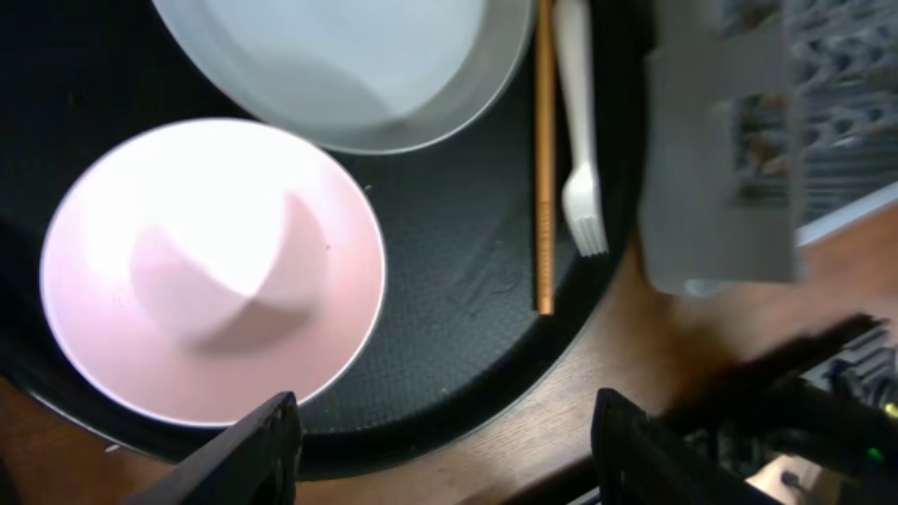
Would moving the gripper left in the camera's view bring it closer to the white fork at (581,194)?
No.

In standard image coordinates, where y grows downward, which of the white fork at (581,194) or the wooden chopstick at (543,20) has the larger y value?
The white fork.

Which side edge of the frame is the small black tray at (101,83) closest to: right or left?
Left.

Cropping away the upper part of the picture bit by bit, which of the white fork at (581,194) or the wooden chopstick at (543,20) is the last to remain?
The white fork.

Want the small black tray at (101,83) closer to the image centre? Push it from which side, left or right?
Left.

